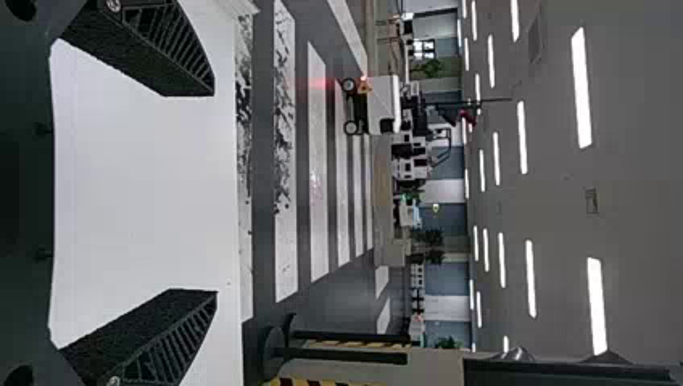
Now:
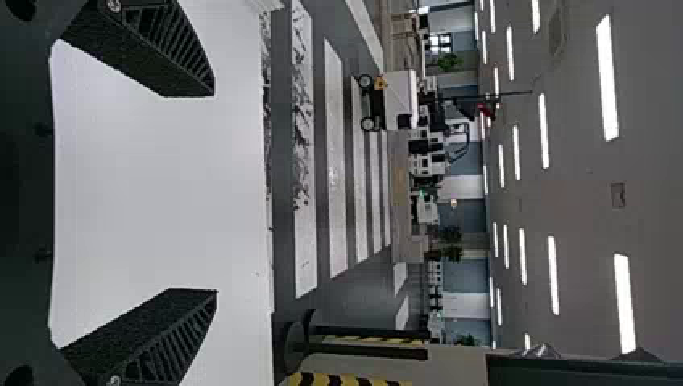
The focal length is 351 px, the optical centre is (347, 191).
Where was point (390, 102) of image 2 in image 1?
[373, 106]
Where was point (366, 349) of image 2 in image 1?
[346, 354]
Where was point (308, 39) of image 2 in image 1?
[291, 42]
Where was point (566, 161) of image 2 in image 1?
[543, 167]
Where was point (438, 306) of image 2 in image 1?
[420, 309]
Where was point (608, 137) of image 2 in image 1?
[581, 144]
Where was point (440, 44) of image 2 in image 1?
[424, 49]
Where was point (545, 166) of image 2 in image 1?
[523, 171]
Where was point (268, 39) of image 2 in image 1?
[249, 41]
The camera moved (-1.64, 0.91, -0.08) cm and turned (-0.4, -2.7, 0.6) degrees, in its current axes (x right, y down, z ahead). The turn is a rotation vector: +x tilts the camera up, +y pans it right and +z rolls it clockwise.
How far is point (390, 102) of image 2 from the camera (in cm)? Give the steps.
Match in image 1: (373, 106)
Lens distortion: small
Without the rotation = (373, 106) rotated by (0.4, 2.7, -0.6) degrees = (389, 103)
Parallax in x = 389 - 390 = -1 px, too small to triangulate
Depth by eye ≈ 436.1 cm
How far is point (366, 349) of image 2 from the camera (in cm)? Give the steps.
Match in image 1: (346, 354)
Lens distortion: small
Without the rotation = (346, 354) rotated by (0.4, 2.7, -0.6) degrees = (364, 351)
Parallax in x = 364 - 366 = -2 px, too small to triangulate
Depth by eye ≈ 213.0 cm
